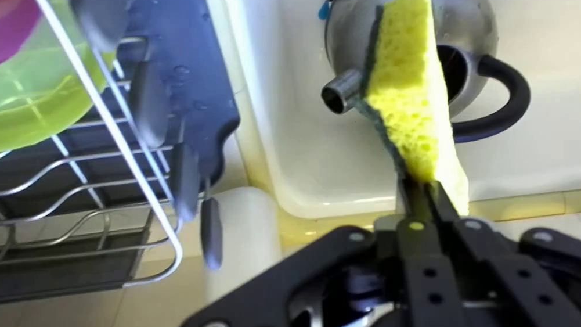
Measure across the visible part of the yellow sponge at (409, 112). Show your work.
True span ~ 7.3 cm
Edges: (387, 2), (423, 182)
Apparent span = sqrt((423 - 387)**2 + (182 - 2)**2) = 184 px
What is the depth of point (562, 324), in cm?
7.9
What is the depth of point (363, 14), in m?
0.442
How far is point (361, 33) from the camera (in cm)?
43.9
